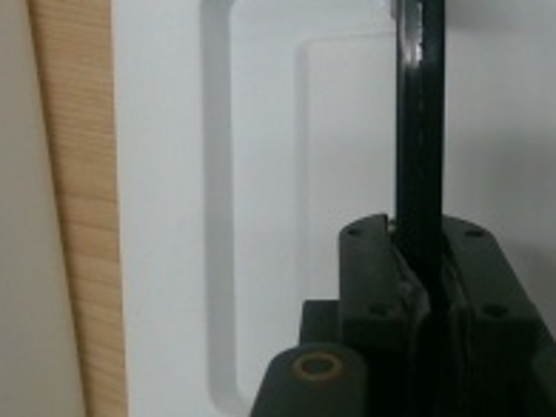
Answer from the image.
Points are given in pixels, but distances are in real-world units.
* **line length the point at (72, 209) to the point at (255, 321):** 0.09 m
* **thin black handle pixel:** (414, 61)
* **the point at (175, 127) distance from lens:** 0.20 m
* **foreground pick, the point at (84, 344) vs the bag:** No bag visible
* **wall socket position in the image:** Wall socket not found
